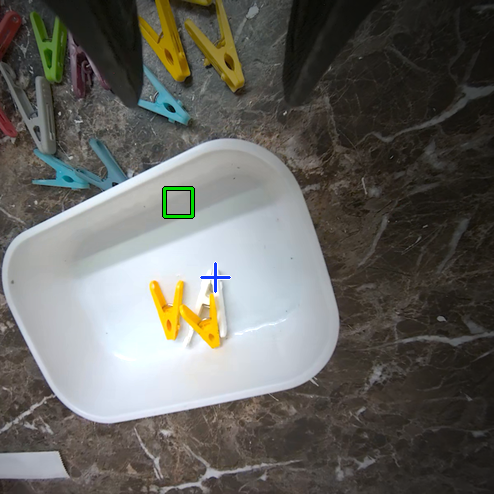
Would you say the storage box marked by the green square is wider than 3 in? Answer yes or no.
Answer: Yes.
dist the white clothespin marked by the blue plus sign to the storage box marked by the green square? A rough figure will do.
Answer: 3 in.
